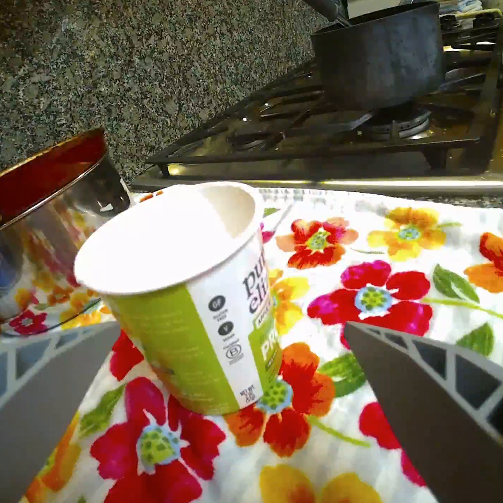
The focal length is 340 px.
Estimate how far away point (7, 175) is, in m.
0.219
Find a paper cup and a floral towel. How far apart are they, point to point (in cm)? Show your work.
Paper cup: at (153, 253), depth ≈ 18.3 cm
Floral towel: at (298, 487), depth ≈ 12.8 cm
Difference in the image plane ≈ 11.5 cm
Depth difference = 18.3 − 12.8 = 5.5 cm
Distance = √(difference in the image plane² + depth difference²) = √(11.5² + 5.5²) = 12.7 cm
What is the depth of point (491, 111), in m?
0.283
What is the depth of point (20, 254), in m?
0.249
